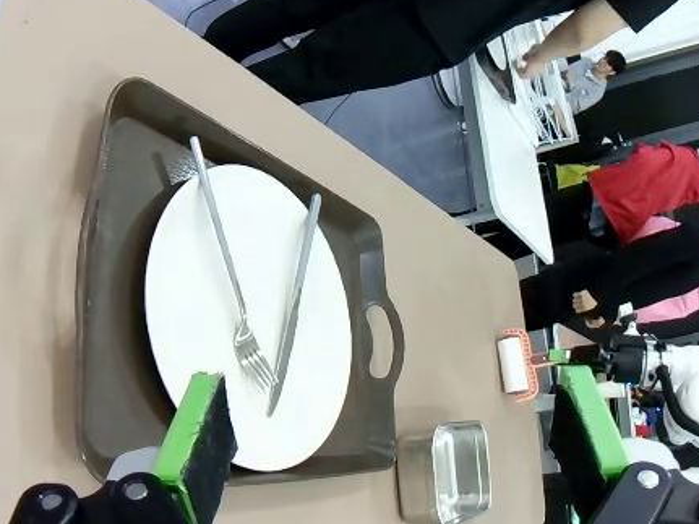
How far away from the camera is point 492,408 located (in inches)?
38.39

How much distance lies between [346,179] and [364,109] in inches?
75.28

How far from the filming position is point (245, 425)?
17.68 inches

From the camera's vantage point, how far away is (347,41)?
1.195 metres

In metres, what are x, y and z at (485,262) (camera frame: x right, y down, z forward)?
(0.259, 0.001, 1.101)

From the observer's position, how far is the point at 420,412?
743 millimetres

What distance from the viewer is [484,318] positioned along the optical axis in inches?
40.19

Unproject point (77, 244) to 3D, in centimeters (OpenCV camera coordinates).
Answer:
(-18.5, -1.0, 37.1)

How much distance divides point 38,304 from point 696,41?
433.1 cm

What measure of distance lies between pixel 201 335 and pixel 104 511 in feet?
1.145

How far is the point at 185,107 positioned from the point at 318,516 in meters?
0.383

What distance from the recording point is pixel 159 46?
46.8 centimetres

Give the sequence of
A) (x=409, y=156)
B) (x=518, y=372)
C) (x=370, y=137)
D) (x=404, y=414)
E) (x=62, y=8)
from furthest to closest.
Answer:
1. (x=409, y=156)
2. (x=370, y=137)
3. (x=518, y=372)
4. (x=404, y=414)
5. (x=62, y=8)

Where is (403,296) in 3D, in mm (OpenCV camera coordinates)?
(70, 45, 767)

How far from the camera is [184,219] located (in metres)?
0.435

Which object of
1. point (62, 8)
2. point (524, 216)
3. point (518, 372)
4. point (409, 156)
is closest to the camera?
point (62, 8)

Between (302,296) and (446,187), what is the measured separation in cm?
271.4

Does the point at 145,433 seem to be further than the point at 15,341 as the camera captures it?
Yes

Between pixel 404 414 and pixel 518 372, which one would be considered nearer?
pixel 404 414

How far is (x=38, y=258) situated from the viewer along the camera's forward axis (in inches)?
13.43

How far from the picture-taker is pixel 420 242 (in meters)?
0.857

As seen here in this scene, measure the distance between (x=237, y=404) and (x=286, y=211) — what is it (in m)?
0.188

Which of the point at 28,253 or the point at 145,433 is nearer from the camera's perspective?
the point at 28,253
